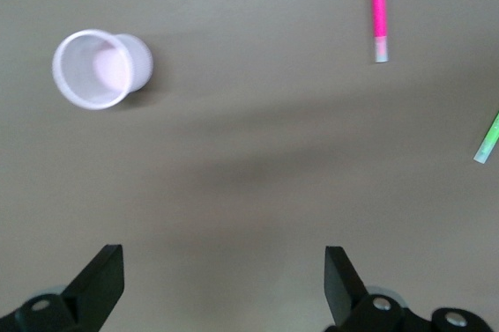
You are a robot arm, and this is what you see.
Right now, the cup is 37.5 cm from the gripper tips.
